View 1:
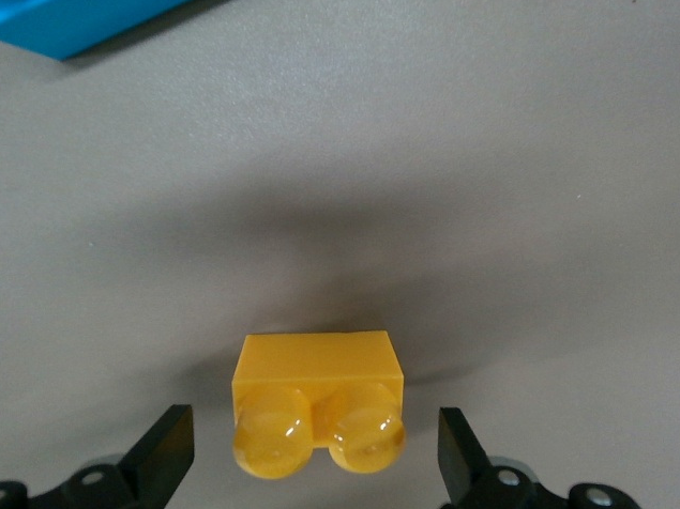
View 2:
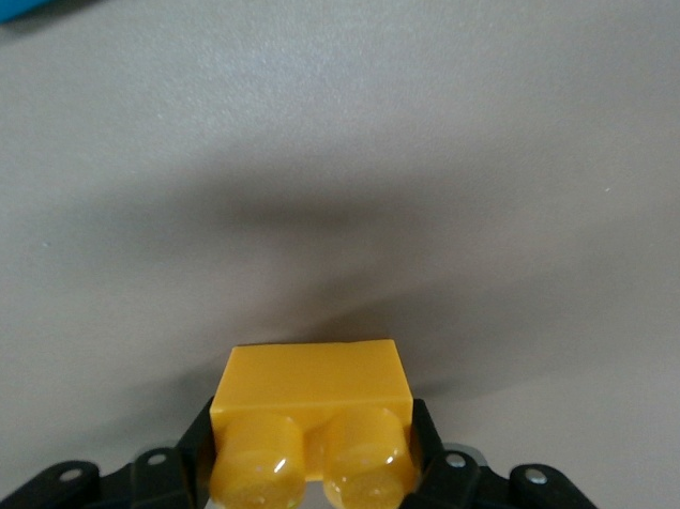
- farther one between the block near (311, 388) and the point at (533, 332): the point at (533, 332)
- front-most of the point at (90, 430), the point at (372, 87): the point at (372, 87)
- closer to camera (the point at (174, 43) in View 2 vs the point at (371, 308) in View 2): the point at (174, 43) in View 2
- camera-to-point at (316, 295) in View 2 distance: 0.155 meters
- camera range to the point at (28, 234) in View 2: 0.139 meters
